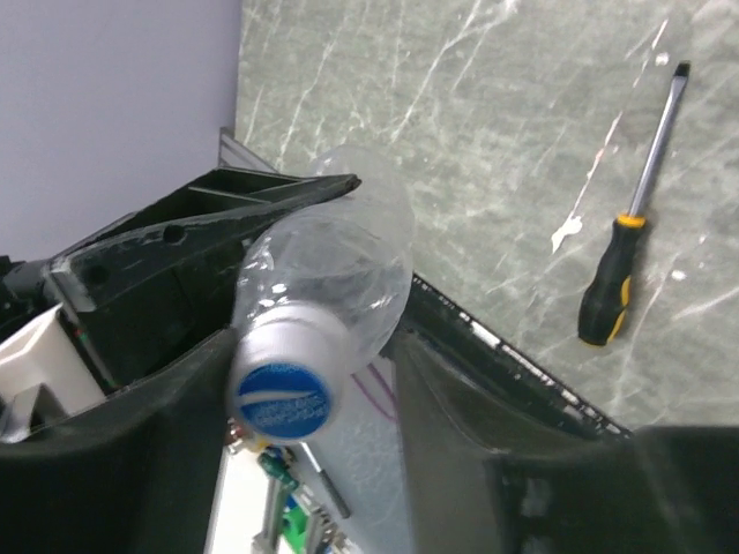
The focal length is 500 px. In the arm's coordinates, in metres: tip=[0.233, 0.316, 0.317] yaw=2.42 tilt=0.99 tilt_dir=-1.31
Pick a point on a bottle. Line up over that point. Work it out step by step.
Bottle: pixel (325, 276)
Spot straight below the gripper: (697, 192)
Error right in the image ≈ -0.004 m
Error up in the image ≈ 0.017 m (measured in the arm's xy plane; from this camera angle, the point appears below the landing spot)
Image right, in the arm's axes = (cos(yaw), sin(yaw)) = (cos(2.42), sin(2.42)) = (-0.751, 0.661)
Image up, in the arm's axes = (-sin(yaw), cos(yaw)) = (-0.661, -0.751)
Move = error right × image right + error up × image up = -0.004 × (-0.751, 0.661) + 0.017 × (-0.661, -0.751) = (-0.008, -0.015) m
Goal = tip + move = (0.233, 0.316) + (-0.008, -0.015) = (0.225, 0.301) m
Length of the move = √((-0.008)² + (-0.015)²) = 0.017 m
Lined up already (within 0.02 m)? 0.017 < 0.02, so yes
